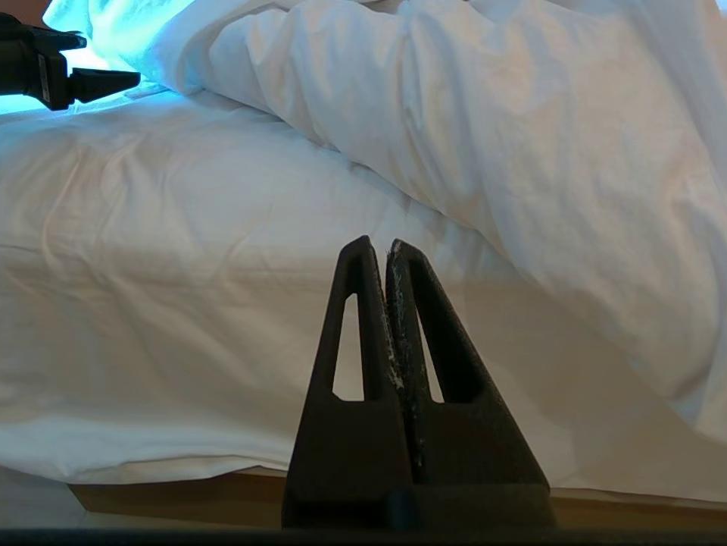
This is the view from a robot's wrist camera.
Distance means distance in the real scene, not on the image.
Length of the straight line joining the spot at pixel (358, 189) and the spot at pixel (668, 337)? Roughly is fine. roughly 23 cm
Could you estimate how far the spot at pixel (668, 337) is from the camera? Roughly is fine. Depth: 28 cm.
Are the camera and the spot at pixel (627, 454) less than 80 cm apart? Yes.
